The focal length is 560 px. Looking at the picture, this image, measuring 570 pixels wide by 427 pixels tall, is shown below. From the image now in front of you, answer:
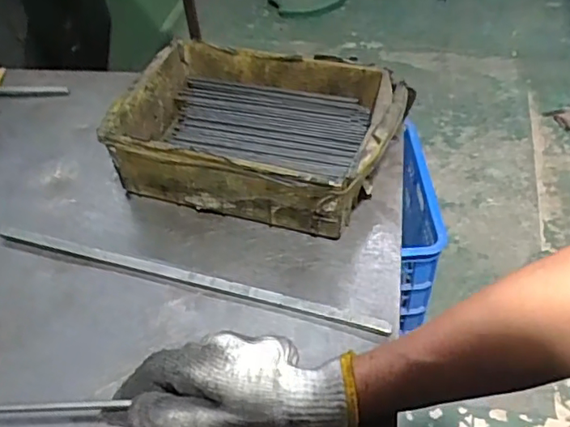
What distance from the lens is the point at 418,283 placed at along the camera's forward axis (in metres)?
1.090

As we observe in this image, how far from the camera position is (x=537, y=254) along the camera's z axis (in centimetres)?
135.0

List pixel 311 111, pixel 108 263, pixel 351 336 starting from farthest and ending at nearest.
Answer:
pixel 311 111, pixel 108 263, pixel 351 336

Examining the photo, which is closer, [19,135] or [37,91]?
[19,135]

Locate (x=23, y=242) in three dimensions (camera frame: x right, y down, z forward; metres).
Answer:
(-0.239, 0.027, 0.514)

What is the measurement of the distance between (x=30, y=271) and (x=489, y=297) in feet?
1.243

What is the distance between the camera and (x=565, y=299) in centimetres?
34.0

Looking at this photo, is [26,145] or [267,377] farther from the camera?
[26,145]

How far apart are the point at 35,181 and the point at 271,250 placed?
265 mm

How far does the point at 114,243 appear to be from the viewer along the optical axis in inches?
20.02

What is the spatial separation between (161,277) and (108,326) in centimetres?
5.9

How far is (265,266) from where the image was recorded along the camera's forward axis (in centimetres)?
49.0

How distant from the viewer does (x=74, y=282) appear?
0.483 metres

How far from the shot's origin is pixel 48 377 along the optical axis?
16.95 inches

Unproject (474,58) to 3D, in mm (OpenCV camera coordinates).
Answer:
(637, -521, 1890)

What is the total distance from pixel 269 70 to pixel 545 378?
0.398 meters

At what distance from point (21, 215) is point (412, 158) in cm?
84.2

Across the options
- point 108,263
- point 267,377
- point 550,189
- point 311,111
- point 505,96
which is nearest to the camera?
point 267,377

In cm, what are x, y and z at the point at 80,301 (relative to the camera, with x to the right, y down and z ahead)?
(-17.1, 7.3, 47.1)

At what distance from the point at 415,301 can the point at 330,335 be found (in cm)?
73.0

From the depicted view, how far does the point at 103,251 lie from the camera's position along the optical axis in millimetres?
501

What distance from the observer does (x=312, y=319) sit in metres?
0.450

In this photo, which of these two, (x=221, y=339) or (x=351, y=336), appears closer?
(x=221, y=339)
